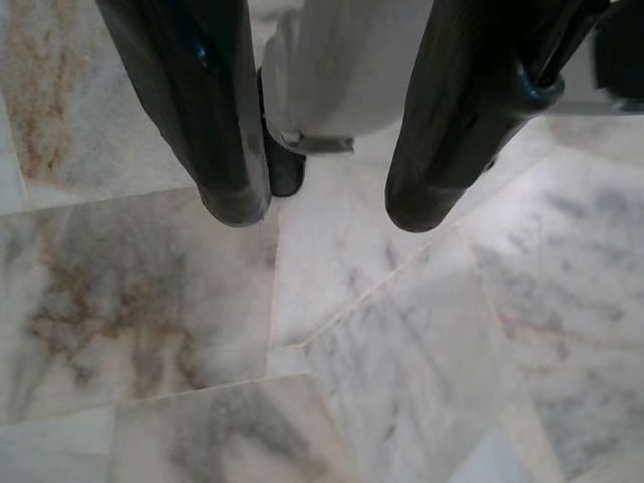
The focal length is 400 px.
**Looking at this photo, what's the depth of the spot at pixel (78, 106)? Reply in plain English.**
The spot at pixel (78, 106) lies at roughly 57.2 centimeters from the camera.

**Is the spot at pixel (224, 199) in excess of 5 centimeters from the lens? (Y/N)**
Y

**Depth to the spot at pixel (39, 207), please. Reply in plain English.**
Along the camera's viewing axis, the spot at pixel (39, 207) is 57.9 centimeters out.

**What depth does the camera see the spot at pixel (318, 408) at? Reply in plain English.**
The estimated depth of the spot at pixel (318, 408) from the camera is 63.2 centimeters.

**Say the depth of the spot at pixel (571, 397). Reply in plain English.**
In this image, the depth of the spot at pixel (571, 397) is roughly 67.1 centimeters.

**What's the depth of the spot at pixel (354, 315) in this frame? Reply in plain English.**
Relative to the camera, the spot at pixel (354, 315) sits at a depth of 62.9 centimeters.

